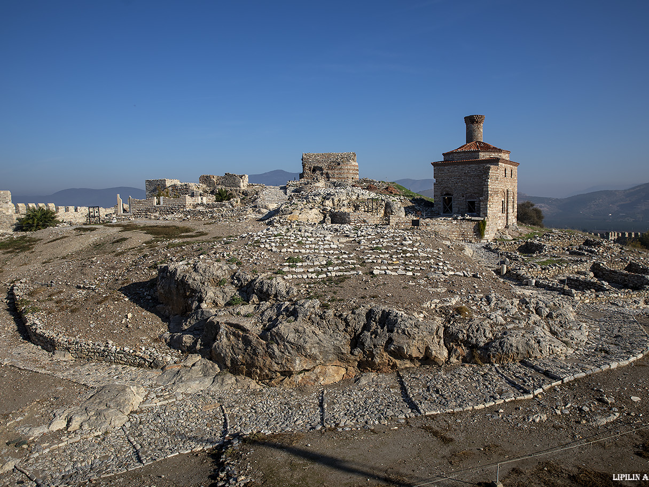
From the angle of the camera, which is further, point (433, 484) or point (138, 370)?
point (138, 370)

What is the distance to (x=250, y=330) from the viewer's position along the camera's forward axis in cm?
1179

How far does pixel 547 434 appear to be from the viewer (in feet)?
28.4

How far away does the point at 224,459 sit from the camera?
8.43m

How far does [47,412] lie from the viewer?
405 inches

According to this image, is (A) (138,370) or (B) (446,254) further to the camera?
(B) (446,254)

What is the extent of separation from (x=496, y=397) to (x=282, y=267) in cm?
846

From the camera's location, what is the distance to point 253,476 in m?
7.90

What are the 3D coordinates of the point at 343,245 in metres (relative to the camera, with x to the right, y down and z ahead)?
(0.88, 0.08, 17.78)

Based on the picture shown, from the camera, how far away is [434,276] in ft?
49.6

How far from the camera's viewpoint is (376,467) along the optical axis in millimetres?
7893

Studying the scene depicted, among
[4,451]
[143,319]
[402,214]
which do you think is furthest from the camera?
[402,214]

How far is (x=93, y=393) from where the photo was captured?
1096 cm

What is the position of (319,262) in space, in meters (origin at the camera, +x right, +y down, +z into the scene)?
(-0.18, 0.77, 15.68)

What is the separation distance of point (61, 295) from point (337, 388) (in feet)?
43.2

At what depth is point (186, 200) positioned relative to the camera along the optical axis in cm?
3219

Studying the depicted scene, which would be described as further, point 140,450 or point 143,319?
point 143,319

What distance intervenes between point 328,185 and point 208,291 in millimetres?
23290

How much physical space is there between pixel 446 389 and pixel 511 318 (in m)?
4.03

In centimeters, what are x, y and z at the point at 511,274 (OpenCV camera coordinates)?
(981, 162, 2034)

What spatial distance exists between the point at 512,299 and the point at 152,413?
11.9 metres

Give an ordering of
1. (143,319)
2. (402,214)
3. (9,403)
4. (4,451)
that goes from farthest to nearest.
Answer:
(402,214)
(143,319)
(9,403)
(4,451)

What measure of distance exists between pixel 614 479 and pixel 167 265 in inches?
574
